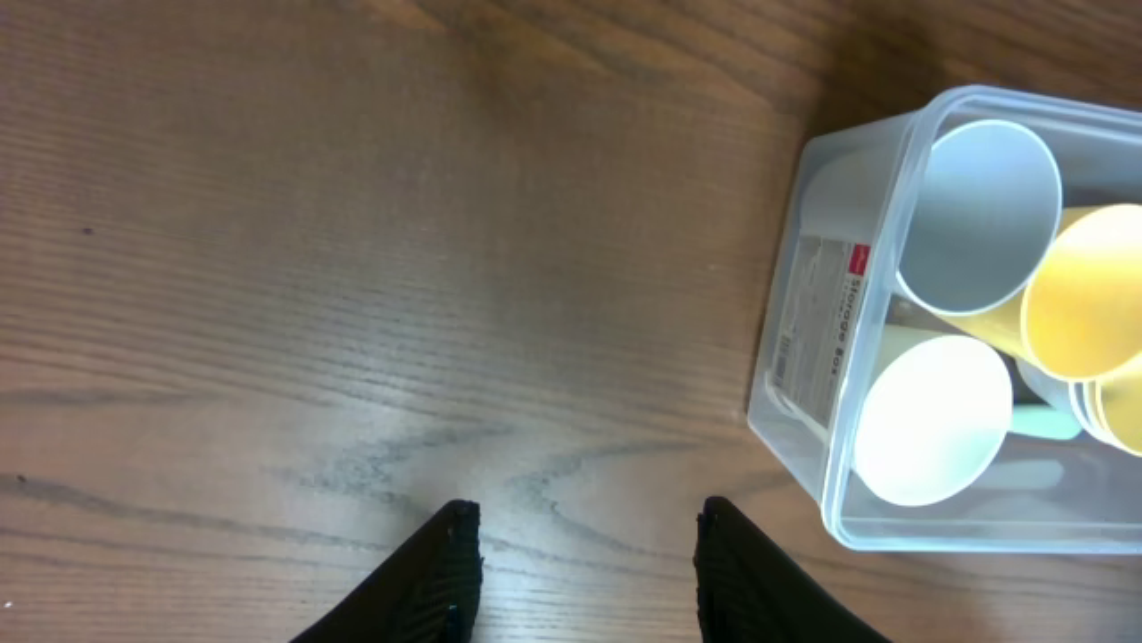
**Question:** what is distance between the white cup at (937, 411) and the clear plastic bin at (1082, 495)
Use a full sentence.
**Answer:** Measured point to point, the white cup at (937, 411) and the clear plastic bin at (1082, 495) are 25.3 cm apart.

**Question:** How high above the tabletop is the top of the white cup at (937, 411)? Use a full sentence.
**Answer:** Measured up from the tabletop, the highest point of the white cup at (937, 411) is at 9.0 cm.

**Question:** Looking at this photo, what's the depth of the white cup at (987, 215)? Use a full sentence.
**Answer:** From the viewpoint of this photo, the white cup at (987, 215) is 25.1 cm away.

